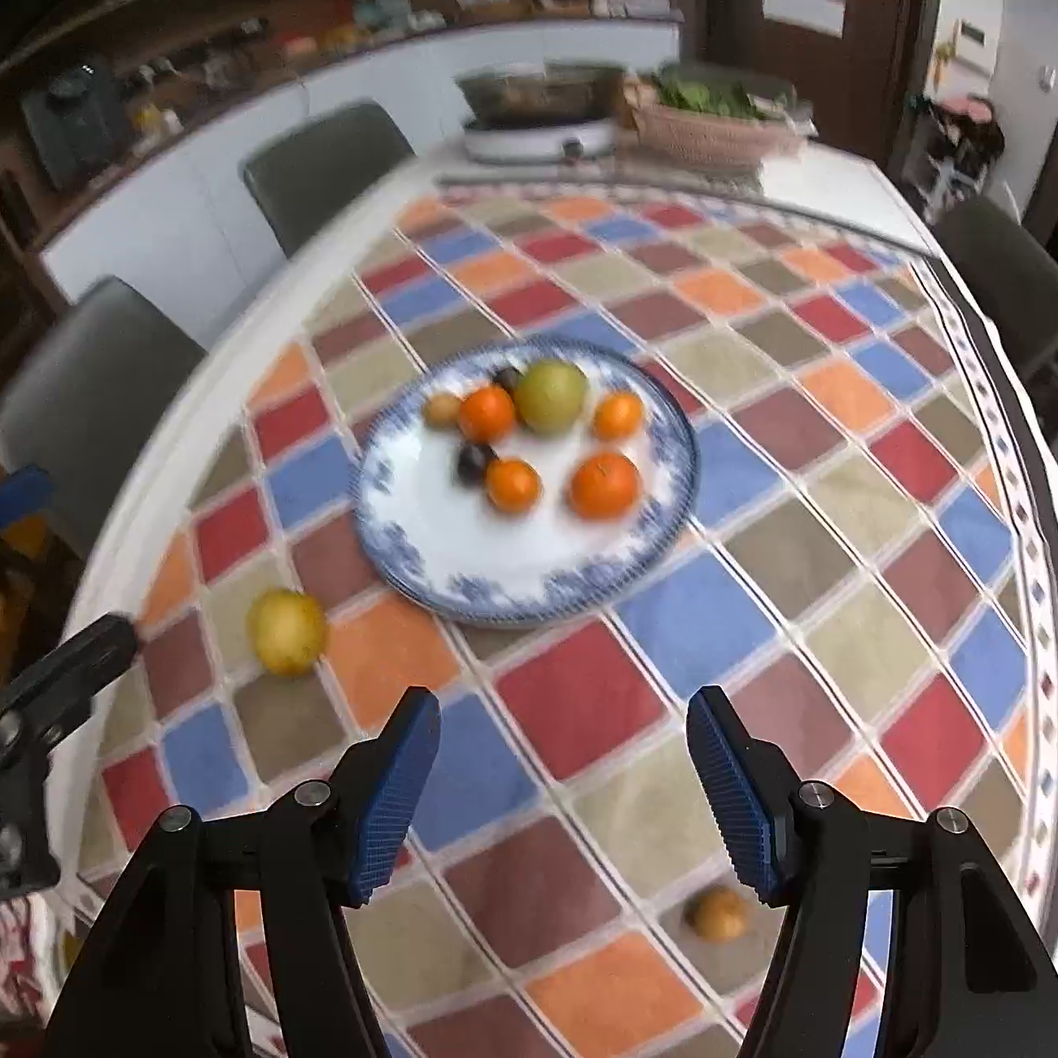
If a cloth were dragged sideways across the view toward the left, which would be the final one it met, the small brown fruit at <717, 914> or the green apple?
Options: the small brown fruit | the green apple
the green apple
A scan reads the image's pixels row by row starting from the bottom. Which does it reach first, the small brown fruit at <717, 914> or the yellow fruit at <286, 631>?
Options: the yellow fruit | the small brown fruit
the small brown fruit
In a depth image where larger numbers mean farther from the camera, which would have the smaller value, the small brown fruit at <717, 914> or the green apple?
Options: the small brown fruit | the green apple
the small brown fruit
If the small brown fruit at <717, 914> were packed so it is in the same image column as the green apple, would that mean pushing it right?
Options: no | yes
no
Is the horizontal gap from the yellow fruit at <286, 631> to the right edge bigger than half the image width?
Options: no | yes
yes
